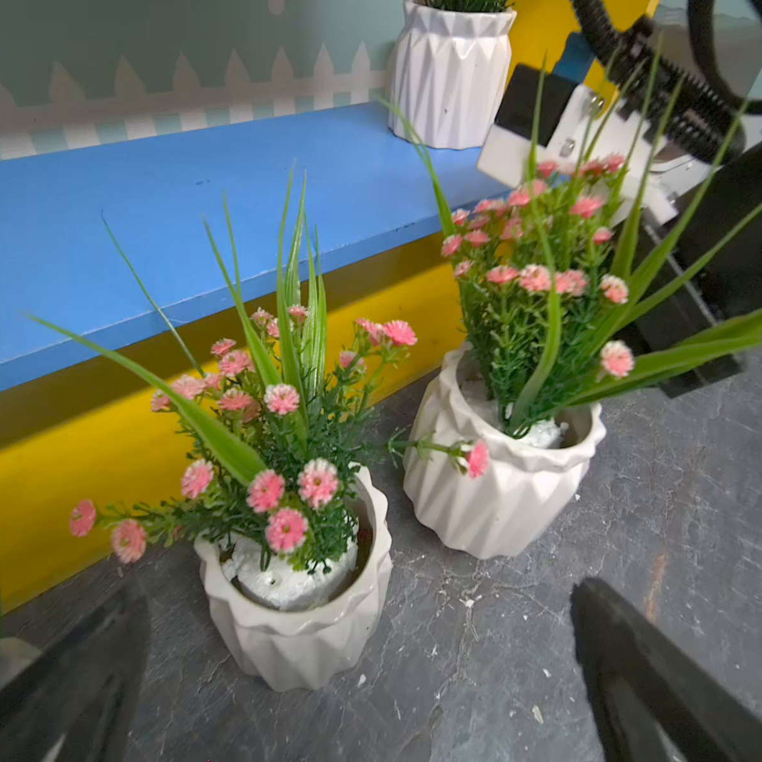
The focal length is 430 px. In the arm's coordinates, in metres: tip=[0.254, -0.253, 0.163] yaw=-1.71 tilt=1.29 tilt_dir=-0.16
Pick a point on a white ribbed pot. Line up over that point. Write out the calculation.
White ribbed pot: at (451, 49)
Where the gripper would land: (339, 741)
Error right in the image ~ 0.064 m
Error up in the image ~ 0.325 m
Image right, in the arm's axes = (cos(yaw), sin(yaw)) = (cos(-1.71), sin(-1.71)) = (-0.139, -0.990)
Image up, in the arm's axes = (-sin(yaw), cos(yaw)) = (0.990, -0.139)
Move = error right * image right + error up * image up = 0.064 * (-0.139, -0.990) + 0.325 * (0.990, -0.139) = (0.313, -0.109) m
Target = tip + move = (0.254, -0.253) + (0.313, -0.109) = (0.567, -0.362) m
Length of the move = sqrt(0.313**2 + (-0.109)**2) = 0.331 m
Lined up to begin with (within 0.02 m)? 0.331 >= 0.02, so no
